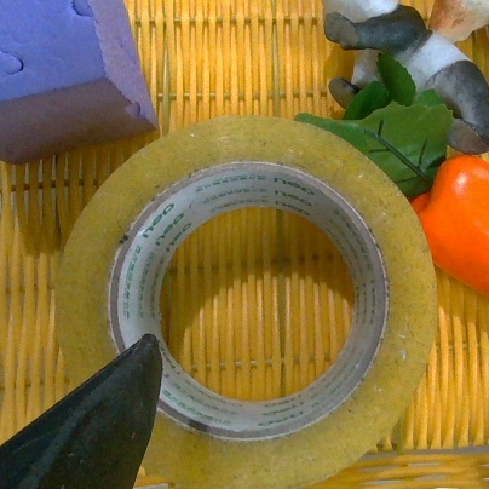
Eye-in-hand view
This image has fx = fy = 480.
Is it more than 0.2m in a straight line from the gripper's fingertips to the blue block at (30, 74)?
No

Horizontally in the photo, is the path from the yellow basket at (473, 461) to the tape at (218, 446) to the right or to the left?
Left

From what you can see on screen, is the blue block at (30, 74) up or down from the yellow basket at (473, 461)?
Up

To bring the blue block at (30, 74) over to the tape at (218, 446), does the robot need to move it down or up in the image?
Down

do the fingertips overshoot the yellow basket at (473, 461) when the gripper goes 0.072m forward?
Yes

